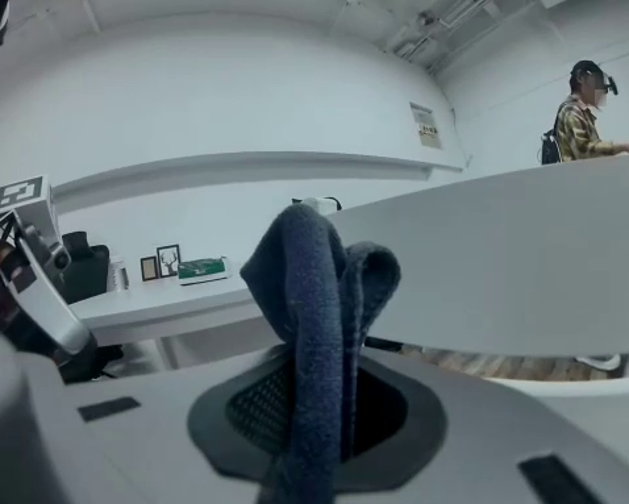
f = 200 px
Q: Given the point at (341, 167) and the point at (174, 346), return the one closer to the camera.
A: It looks like the point at (174, 346) is nearer.
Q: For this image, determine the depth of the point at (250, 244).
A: 1.29m.
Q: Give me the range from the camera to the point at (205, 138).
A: 1.06m, roughly.
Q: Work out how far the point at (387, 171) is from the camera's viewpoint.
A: About 1.69m from the camera.
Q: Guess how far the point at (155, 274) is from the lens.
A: The depth is 1.09m.
